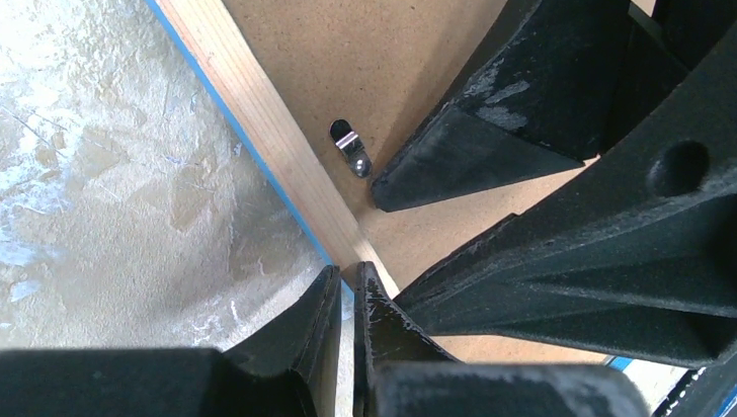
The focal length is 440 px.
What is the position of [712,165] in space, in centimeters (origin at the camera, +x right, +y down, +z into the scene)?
(4.9, -0.6, 6.1)

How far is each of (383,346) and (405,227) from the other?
0.288 ft

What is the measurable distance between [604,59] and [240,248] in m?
0.127

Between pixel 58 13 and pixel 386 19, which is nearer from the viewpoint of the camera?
pixel 58 13

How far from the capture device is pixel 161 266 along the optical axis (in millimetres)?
141

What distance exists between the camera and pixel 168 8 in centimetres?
10.7

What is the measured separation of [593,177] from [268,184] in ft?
0.338

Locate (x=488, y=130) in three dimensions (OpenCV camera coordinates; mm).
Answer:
(36, -24, 130)

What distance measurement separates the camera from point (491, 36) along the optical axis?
0.120m

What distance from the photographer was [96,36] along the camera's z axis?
11.8 centimetres

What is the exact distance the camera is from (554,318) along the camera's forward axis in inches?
4.41

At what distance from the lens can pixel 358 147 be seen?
0.144 m

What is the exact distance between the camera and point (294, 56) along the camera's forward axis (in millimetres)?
129

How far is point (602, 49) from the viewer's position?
0.115 meters

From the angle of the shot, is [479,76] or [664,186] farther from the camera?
[479,76]

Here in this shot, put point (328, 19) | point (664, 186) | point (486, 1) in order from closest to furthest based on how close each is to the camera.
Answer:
point (664, 186) → point (328, 19) → point (486, 1)

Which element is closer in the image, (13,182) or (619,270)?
(619,270)

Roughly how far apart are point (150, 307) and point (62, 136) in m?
0.058

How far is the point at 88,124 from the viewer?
4.82 inches

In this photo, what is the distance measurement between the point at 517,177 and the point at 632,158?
0.074 meters

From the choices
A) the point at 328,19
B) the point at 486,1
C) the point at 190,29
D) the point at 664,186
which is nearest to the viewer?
the point at 664,186

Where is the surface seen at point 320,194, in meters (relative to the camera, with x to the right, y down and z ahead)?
(-0.015, -0.004, 0.136)

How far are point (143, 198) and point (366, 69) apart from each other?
8.1 cm
